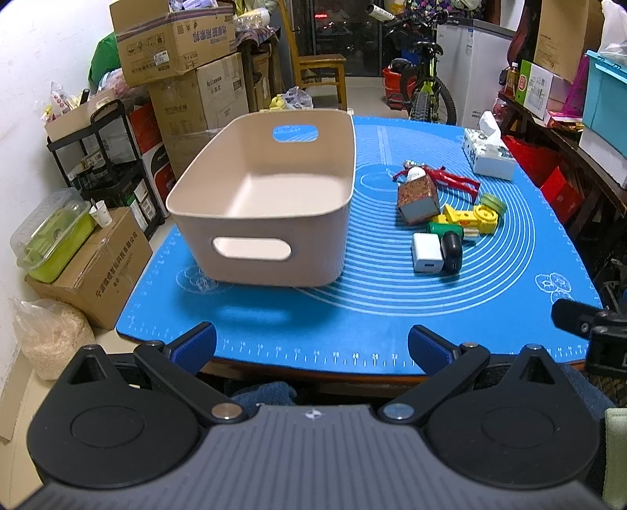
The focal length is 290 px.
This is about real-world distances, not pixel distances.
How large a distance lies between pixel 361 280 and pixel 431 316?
9.5 centimetres

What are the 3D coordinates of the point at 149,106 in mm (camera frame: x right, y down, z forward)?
(-673, -623, 958)

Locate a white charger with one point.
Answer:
(427, 252)

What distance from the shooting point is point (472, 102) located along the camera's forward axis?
1.318m

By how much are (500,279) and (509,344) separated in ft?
0.327

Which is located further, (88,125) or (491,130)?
(88,125)

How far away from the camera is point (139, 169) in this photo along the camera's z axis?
1.021 meters

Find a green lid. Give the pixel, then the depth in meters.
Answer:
(493, 203), 0.393 meters

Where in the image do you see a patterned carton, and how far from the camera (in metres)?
[417, 198], 0.387 metres

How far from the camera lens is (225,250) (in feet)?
1.270

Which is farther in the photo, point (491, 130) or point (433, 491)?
point (491, 130)

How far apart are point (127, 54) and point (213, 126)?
0.474 meters

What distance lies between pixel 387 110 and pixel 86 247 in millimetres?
2210

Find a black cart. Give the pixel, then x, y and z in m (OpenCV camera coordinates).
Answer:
(106, 164), at (-0.750, -0.334, 0.832)

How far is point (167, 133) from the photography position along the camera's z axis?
102.9 cm

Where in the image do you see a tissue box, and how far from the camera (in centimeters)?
(488, 155), 48.2 centimeters

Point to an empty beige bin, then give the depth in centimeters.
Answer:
(219,196), 42.9 centimeters

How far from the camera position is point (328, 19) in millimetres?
2412

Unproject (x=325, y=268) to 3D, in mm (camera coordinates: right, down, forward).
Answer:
(14, 12, 319)

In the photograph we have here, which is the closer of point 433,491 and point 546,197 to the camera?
point 433,491

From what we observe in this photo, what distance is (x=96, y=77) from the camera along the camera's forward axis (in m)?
0.896

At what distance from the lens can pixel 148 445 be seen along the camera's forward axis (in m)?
0.042

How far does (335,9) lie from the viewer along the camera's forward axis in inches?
91.07
